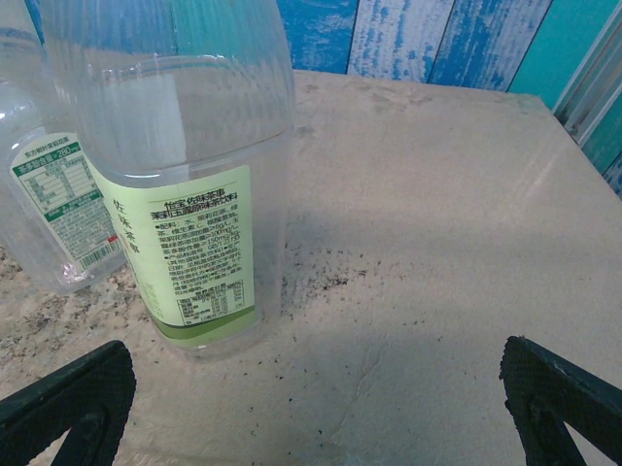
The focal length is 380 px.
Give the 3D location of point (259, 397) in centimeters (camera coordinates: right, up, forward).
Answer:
(-2.4, -7.8, 17.7)

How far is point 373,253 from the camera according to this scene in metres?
0.245

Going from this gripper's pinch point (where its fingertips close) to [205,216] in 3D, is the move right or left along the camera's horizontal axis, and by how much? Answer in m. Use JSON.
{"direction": "left", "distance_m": 0.032}

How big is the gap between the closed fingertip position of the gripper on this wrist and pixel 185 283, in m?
0.056

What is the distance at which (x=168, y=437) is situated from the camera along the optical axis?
0.531 ft

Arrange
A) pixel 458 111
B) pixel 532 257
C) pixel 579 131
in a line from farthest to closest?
pixel 579 131 → pixel 458 111 → pixel 532 257

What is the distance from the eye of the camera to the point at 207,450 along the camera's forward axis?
0.524 ft

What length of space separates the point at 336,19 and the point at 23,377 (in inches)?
15.43

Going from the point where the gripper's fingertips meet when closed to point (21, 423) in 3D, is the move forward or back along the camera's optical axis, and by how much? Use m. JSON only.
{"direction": "back", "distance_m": 0.034}

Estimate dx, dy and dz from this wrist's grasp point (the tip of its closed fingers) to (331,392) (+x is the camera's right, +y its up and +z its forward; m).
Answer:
(0.008, -0.045, 0.087)

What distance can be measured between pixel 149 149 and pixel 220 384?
0.126 m

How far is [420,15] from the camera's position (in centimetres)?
38.5

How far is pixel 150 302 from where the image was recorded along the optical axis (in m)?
0.142

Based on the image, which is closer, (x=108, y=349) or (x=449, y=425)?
(x=108, y=349)

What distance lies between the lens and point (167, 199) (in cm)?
10.0

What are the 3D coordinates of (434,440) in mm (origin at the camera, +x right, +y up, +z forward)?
(56, -96, 172)

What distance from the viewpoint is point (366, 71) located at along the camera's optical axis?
428mm

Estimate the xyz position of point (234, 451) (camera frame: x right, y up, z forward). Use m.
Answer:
(-0.033, -0.094, 0.161)

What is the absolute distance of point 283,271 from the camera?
22.7 centimetres

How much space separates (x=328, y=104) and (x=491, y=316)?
9.52 inches

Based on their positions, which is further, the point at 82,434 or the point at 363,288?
the point at 363,288

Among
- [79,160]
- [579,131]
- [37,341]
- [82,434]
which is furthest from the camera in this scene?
[579,131]

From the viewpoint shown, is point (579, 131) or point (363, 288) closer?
point (363, 288)

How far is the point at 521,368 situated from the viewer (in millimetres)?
86

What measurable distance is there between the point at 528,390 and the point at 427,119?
325mm

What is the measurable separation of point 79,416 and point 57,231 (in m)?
0.124
